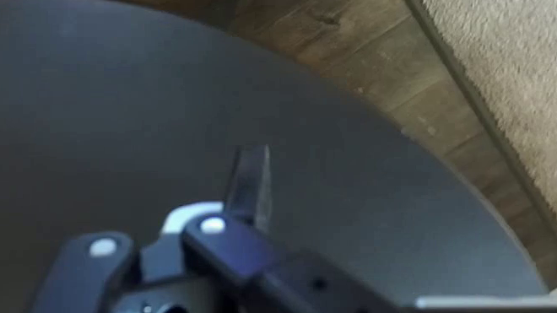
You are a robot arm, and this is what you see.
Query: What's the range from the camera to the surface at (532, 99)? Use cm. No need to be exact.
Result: 122
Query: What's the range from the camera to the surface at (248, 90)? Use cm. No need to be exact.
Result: 50
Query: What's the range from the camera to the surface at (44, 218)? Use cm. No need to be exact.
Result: 55
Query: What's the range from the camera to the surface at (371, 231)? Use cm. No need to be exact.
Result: 54
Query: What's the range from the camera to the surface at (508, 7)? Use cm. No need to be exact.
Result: 115
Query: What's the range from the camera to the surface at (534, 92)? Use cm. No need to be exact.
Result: 121
